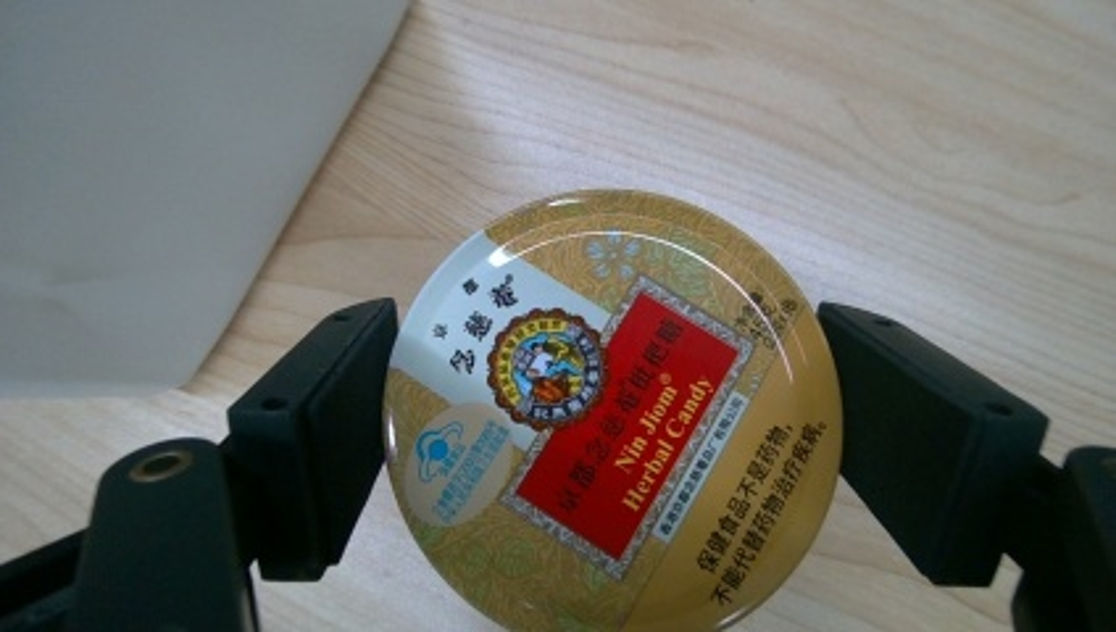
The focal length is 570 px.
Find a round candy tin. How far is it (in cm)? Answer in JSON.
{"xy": [614, 401], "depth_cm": 7.6}
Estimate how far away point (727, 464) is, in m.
0.075
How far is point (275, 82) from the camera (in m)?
0.142
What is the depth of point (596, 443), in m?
0.076
